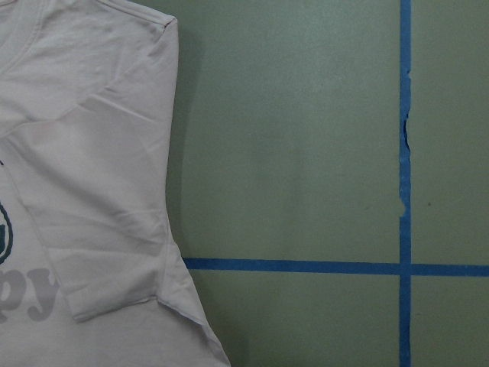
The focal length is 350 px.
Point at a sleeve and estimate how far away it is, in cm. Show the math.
Position in the image: (87, 168)
Edge pixels: (5, 166), (166, 170)
Span in pixels = sqrt((166 - 5)^2 + (170 - 166)^2) = 161 px
Real span: about 14.4 cm
Depth = focal length * real span / span in pixels = 350 * 14.4 / 161 = 31.3 cm
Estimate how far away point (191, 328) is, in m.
0.301
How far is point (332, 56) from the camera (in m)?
0.321
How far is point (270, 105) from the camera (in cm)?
31.7
